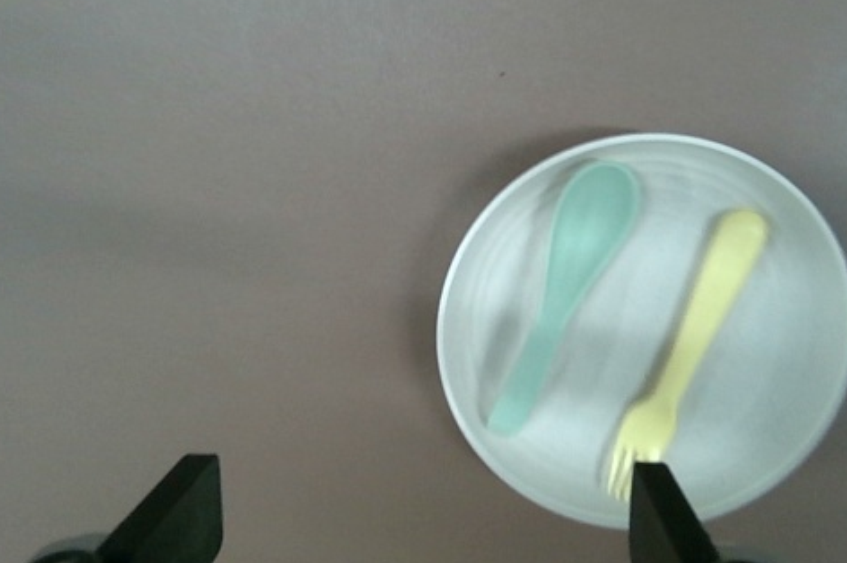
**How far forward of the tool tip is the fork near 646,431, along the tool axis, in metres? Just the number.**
0.192

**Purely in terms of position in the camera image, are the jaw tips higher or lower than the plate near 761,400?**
lower

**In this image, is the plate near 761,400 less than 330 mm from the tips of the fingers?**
yes

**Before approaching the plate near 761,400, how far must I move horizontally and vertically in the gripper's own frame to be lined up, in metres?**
0.160 right and 0.039 down

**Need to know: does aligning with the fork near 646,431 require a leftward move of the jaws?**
no

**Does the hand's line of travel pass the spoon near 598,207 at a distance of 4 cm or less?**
no

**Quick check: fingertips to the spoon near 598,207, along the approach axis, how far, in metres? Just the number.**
0.172

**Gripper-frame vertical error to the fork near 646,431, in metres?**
0.056 down

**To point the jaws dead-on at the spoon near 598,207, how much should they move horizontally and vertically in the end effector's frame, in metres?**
0.071 right and 0.062 up

